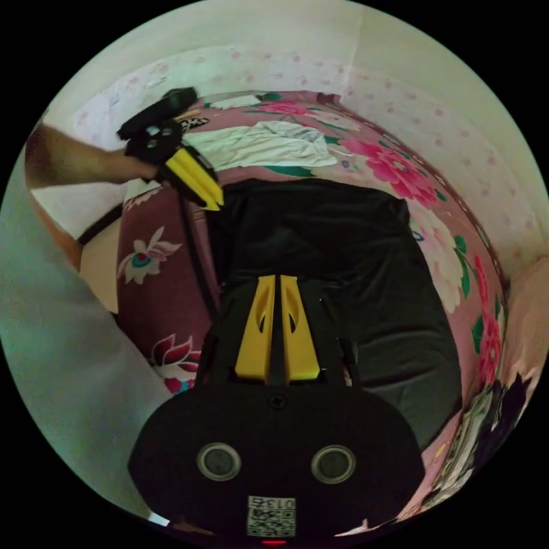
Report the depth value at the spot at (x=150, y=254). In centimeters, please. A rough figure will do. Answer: It's about 28 centimeters away.
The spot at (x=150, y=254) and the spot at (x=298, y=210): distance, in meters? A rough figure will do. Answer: 0.34 meters
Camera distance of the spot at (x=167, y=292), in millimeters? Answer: The camera is 253 millimeters from the spot at (x=167, y=292).
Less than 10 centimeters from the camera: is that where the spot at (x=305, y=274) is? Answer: Nope.
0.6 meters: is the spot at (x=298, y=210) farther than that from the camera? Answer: Nope.
